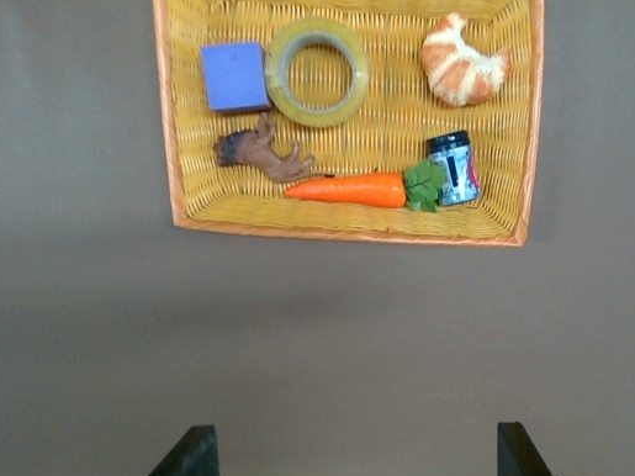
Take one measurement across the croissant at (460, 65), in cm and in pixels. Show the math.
Real size ≈ 9.6 cm
Edges: (425, 40), (497, 91)
Apparent size = √((497 − 425)² + (91 − 40)²) = 88 px
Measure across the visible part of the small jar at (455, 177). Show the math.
Real size ≈ 7.7 cm
Edges: (446, 135), (461, 202)
Apparent size = √((461 − 446)² + (202 − 135)²) = 69 px
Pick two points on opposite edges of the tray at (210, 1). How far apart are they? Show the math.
Real size ≈ 39.7 cm
Edges: (160, 93), (541, 105)
Apparent size = √((541 − 160)² + (105 − 93)²) = 381 px
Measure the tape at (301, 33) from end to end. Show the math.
Real size ≈ 10.8 cm
Edges: (317, 19), (317, 126)
Apparent size = 126 − 19 = 107 px
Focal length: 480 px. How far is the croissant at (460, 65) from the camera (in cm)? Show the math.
Distance from the camera = focal length × real size ÷ apparent size = 480 × 9.6 ÷ 88 = 52.4 cm
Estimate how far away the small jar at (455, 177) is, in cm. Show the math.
Distance from the camera = focal length × real size ÷ apparent size = 480 × 7.7 ÷ 69 = 53.6 cm
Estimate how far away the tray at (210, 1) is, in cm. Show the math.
Distance from the camera = focal length × real size ÷ apparent size = 480 × 39.7 ÷ 381 = 50.0 cm
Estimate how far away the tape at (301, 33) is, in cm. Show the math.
Distance from the camera = focal length × real size ÷ apparent size = 480 × 10.8 ÷ 107 = 48.4 cm
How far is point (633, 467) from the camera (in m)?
0.678
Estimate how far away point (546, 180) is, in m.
0.586
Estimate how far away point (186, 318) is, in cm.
60.7
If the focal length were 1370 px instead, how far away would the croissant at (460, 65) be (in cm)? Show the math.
Distance from the camera = focal length × real size ÷ apparent size = 1370 × 9.6 ÷ 88 = 149.5 cm
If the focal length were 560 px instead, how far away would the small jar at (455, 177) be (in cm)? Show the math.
Distance from the camera = focal length × real size ÷ apparent size = 560 × 7.7 ÷ 69 = 62.5 cm
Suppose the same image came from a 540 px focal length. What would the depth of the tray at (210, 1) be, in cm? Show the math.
Distance from the camera = focal length × real size ÷ apparent size = 540 × 39.7 ÷ 381 = 56.3 cm
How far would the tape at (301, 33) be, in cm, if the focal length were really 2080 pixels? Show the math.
Distance from the camera = focal length × real size ÷ apparent size = 2080 × 10.8 ÷ 107 = 209.9 cm
